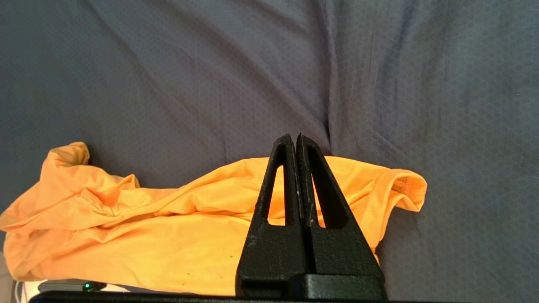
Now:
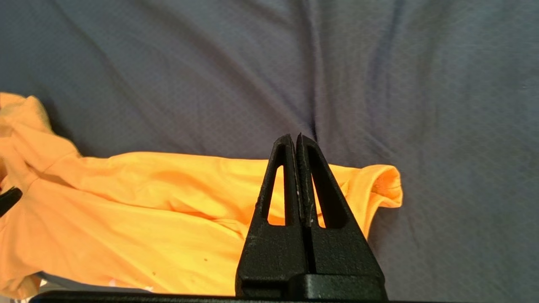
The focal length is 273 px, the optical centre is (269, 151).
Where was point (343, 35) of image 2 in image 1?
[356, 44]
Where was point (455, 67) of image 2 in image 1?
[456, 76]
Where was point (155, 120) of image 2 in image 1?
[179, 116]
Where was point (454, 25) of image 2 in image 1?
[456, 39]
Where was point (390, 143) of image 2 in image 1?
[397, 141]
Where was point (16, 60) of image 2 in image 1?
[51, 58]
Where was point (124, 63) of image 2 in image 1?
[152, 63]
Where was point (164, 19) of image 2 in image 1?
[192, 25]
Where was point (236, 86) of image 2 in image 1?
[256, 87]
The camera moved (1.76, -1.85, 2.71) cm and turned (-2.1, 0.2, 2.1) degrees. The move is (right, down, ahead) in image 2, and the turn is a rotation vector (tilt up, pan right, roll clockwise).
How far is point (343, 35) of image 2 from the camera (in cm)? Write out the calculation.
Match in image 1: (356, 44)
Lens distortion: small
Without the rotation = (356, 44) rotated by (2.1, -0.2, -2.1) degrees = (352, 29)
Shift in x = 352 - 343 = 9 px, too small to triangulate
Estimated depth ≈ 28.4 cm
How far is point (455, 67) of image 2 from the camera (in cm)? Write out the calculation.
Match in image 1: (456, 76)
Lens distortion: small
Without the rotation = (456, 76) rotated by (2.1, -0.2, -2.1) degrees = (454, 58)
Shift in y = 58 - 67 = -9 px, too small to triangulate
Estimated depth ≈ 25.8 cm
